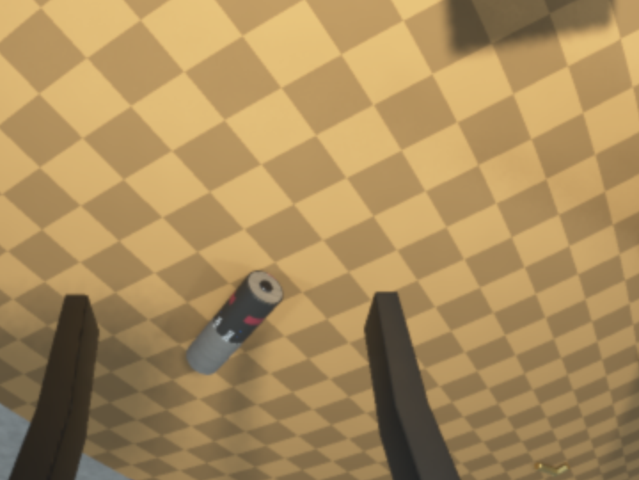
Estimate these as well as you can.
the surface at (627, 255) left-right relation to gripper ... right
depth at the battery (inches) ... 12
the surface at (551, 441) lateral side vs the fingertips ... right
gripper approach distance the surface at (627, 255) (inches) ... 4
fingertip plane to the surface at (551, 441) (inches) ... 3
